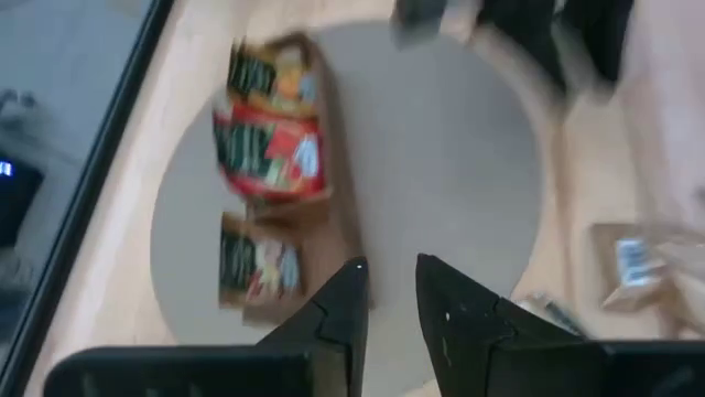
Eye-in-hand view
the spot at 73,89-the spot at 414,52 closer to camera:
the spot at 414,52
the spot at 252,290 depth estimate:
24.5 centimetres
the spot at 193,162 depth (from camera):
39.4 centimetres
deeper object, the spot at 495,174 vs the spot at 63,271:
the spot at 63,271
